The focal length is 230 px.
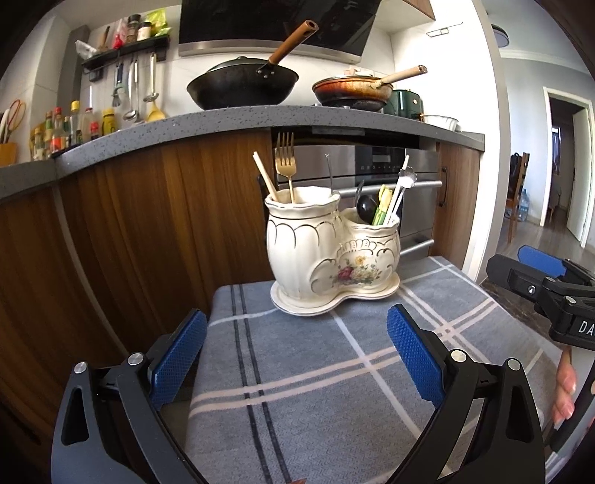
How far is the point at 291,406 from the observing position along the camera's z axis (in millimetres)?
175

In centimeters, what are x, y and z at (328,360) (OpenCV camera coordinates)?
(3.4, 12.3, 22.5)

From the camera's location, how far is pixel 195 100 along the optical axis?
557 mm

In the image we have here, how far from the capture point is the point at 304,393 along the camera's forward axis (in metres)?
0.188

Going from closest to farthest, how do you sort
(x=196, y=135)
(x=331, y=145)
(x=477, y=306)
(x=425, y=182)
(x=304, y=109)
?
(x=477, y=306) → (x=196, y=135) → (x=304, y=109) → (x=331, y=145) → (x=425, y=182)

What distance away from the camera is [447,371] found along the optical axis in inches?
2.35

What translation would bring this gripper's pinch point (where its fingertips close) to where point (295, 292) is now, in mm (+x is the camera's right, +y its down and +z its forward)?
(-2, 19, 136)

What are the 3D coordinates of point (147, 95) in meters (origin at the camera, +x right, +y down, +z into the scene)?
(-0.583, -0.585, 0.603)

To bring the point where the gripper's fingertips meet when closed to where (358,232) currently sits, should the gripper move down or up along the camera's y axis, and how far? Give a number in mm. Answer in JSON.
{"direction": "up", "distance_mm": 50}

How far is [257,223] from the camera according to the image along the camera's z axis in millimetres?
473

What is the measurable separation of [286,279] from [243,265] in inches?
10.11

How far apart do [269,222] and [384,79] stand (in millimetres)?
695

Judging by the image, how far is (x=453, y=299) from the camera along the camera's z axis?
0.284 meters

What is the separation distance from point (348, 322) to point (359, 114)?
436 millimetres

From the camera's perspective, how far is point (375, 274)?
0.269 meters

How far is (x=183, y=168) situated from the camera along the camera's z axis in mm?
369

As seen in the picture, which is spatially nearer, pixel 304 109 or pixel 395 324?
pixel 395 324

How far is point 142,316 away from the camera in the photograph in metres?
0.426

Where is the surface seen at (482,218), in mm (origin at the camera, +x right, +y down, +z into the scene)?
(932, -137, 869)

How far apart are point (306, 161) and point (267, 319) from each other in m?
0.337

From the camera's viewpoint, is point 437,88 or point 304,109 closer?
point 304,109

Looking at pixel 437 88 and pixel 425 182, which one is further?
pixel 437 88

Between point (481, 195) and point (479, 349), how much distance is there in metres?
1.021

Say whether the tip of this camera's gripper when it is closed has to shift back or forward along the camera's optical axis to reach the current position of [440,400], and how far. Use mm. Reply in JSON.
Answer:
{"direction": "back", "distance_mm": 78}

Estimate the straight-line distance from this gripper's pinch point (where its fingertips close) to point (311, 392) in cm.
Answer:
12.2

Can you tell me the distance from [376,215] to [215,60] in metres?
0.975

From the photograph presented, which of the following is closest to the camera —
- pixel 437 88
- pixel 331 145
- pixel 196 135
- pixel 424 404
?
pixel 424 404
